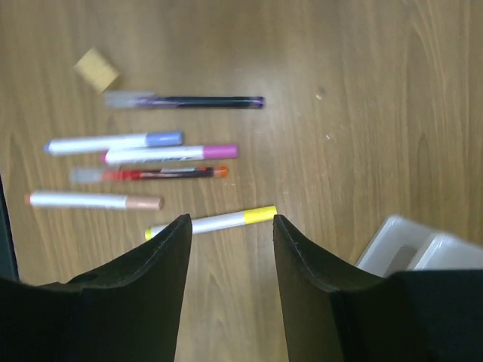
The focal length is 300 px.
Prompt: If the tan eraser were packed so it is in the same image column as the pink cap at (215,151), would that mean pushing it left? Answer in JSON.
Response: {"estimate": "no"}

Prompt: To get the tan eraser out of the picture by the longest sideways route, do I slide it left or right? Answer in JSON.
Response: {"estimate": "right"}

